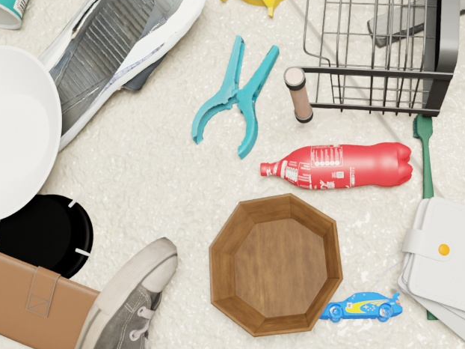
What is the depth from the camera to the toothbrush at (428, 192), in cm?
63.5
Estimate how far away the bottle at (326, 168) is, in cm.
64.8
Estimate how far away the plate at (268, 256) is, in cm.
62.7
